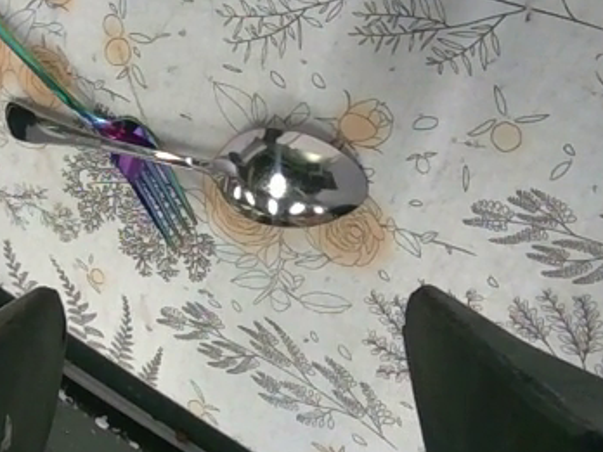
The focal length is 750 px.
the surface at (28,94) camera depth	12.5 inches
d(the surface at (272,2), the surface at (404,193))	3.1 inches
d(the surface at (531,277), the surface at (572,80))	2.5 inches
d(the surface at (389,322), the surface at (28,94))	7.2 inches
